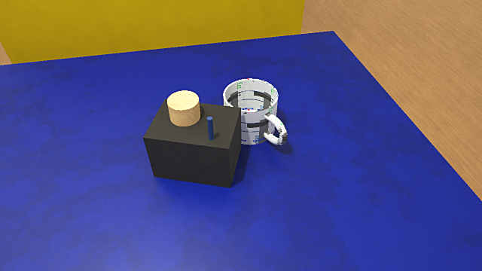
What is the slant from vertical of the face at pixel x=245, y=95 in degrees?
0 deg

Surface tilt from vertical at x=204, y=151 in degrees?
0 deg

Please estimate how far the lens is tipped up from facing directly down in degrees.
46 deg

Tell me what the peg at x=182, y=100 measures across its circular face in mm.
36 mm

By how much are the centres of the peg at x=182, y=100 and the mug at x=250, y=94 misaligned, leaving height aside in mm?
97 mm

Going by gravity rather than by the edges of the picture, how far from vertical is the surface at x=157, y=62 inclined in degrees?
90 deg

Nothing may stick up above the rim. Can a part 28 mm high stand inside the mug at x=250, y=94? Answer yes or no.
yes

